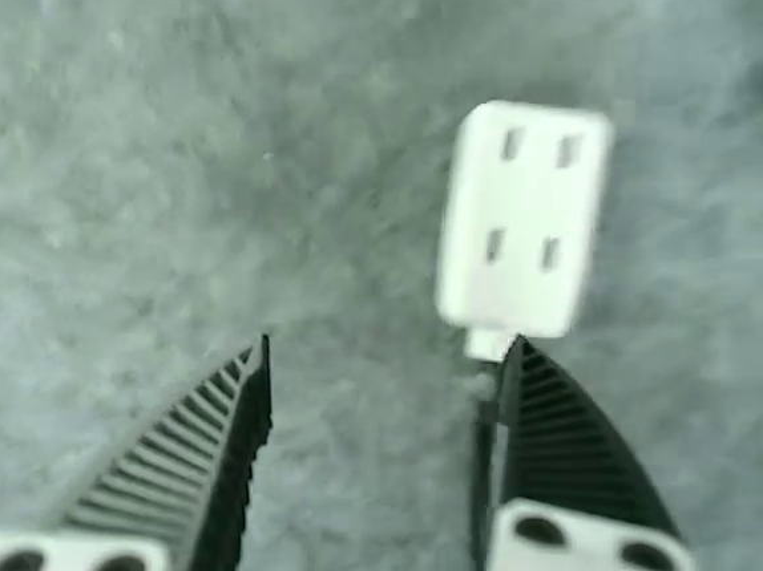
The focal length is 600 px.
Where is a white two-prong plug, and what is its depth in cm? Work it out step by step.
Pixel: (531, 162)
Endpoints: (494, 359), (540, 106)
Size in pixels = √((540 - 494)² + (359 - 106)²) = 257 px
True size ≈ 5.8 cm
Distance from the camera = focal length × true size / size in pixels = 600 × 5.8 / 257 = 13.5 cm
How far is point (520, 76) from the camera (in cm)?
14.5
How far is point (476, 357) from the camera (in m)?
0.154
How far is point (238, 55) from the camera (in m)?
0.145
